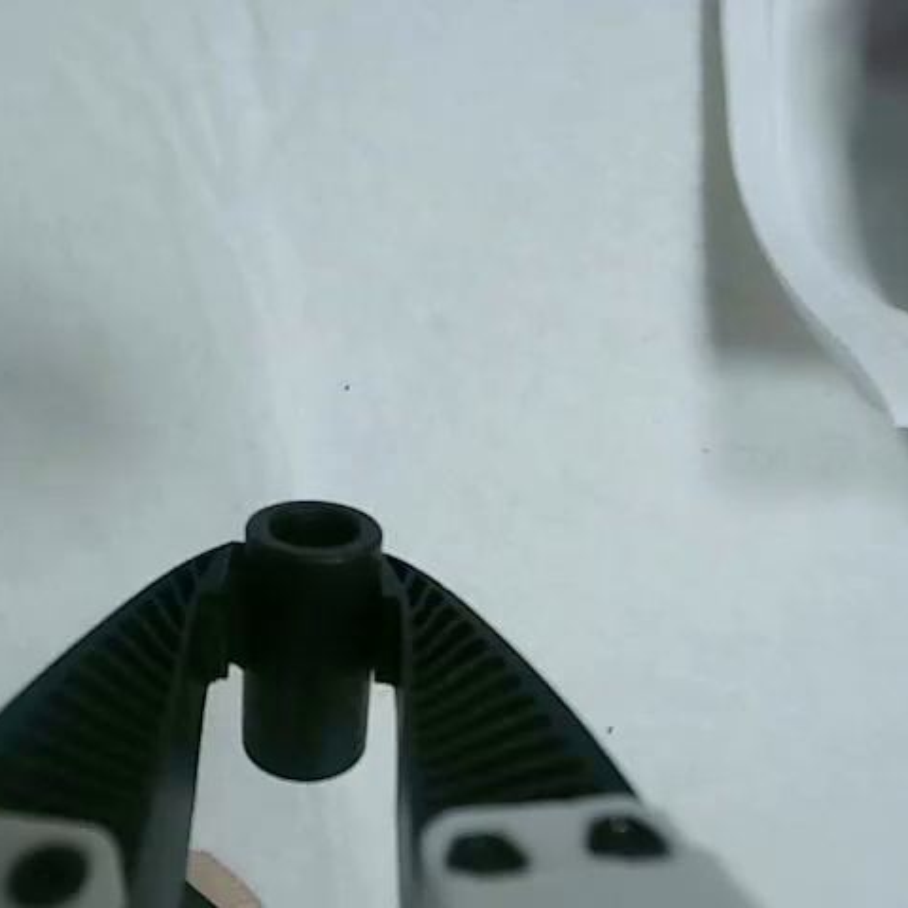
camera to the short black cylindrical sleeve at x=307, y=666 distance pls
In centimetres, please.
It's 12.8cm away.

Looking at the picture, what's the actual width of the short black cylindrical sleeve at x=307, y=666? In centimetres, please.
1.9cm or so.

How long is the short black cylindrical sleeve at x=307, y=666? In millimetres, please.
About 44mm, I think.

